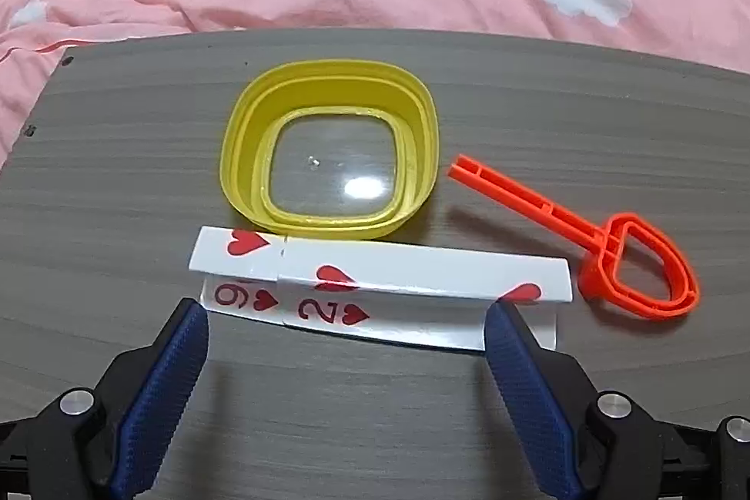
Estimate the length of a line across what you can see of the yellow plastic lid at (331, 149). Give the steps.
True size ≈ 7.3 cm
Opposite edges: (222, 149), (438, 149)
Size in the image = 438 - 222 = 216 px
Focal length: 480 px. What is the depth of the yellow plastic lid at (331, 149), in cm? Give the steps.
Distance = focal length × true size / size in the image = 480 × 7.3 / 216 = 16.2 cm
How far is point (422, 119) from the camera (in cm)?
16.1
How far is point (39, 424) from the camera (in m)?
0.063
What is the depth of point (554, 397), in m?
0.075
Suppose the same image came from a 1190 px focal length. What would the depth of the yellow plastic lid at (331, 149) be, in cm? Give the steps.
Distance = focal length × true size / size in the image = 1190 × 7.3 / 216 = 40.2 cm
